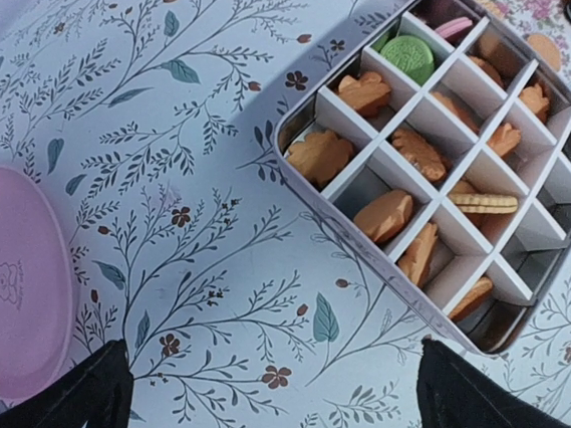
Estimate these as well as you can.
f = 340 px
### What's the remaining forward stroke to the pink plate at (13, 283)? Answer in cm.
10.7 cm

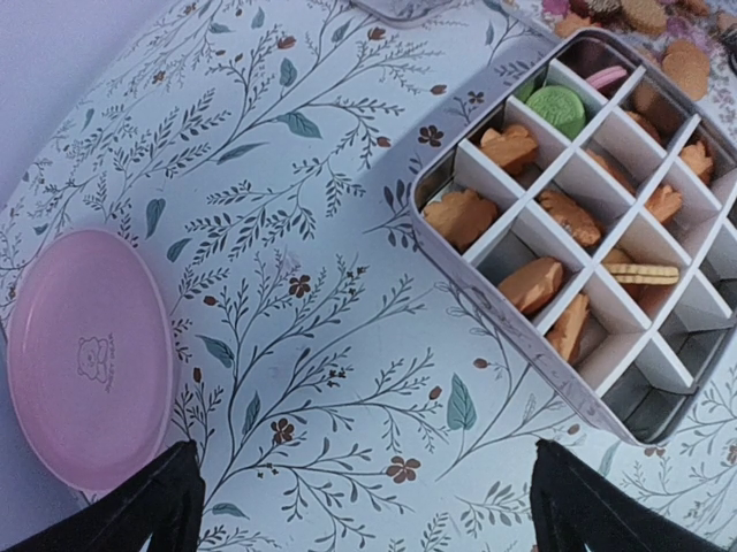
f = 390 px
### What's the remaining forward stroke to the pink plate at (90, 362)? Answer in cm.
13.0 cm

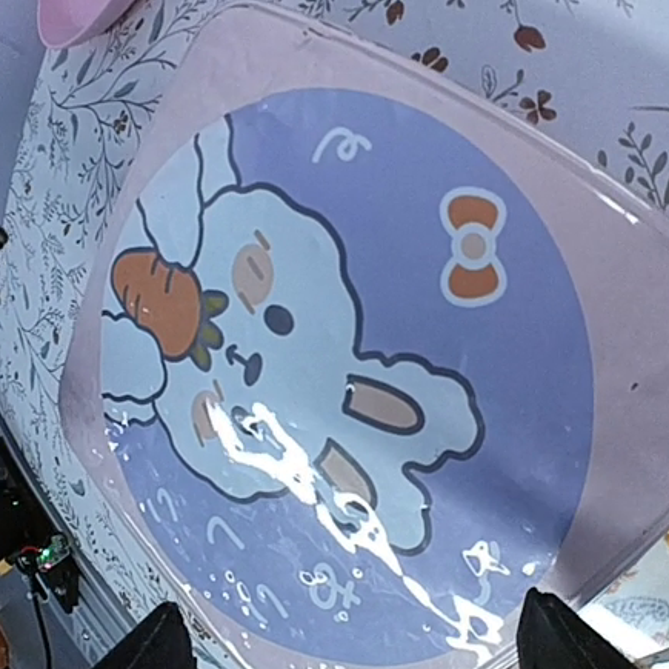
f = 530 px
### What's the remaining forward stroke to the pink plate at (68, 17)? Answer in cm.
33.2 cm

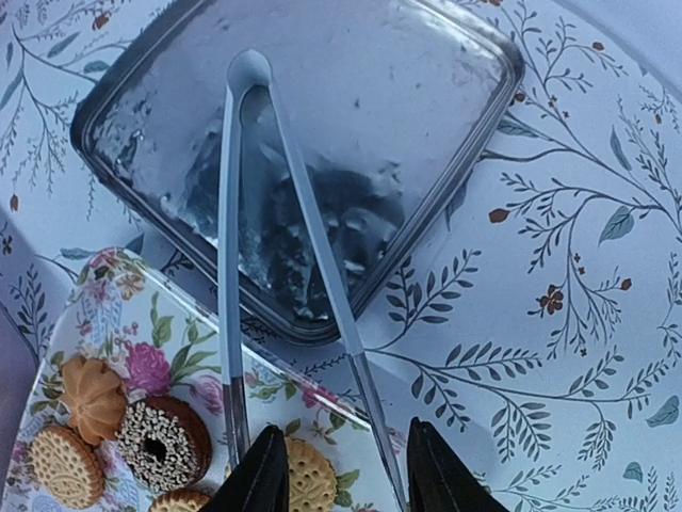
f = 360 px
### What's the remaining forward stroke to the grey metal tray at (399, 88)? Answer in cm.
11.6 cm

